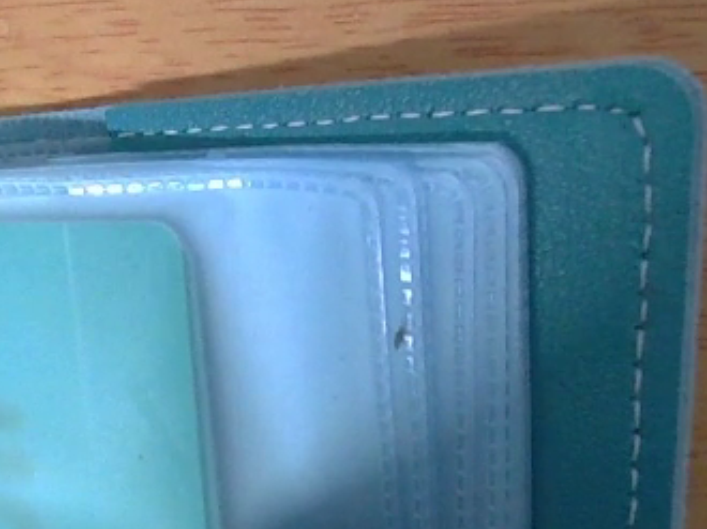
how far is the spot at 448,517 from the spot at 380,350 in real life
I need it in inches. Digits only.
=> 0.7
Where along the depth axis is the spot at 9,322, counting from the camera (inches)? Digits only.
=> 3.4
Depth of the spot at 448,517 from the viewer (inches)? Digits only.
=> 3.3
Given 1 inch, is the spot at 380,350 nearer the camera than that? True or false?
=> False.
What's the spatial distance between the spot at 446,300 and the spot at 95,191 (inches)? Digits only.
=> 1.4
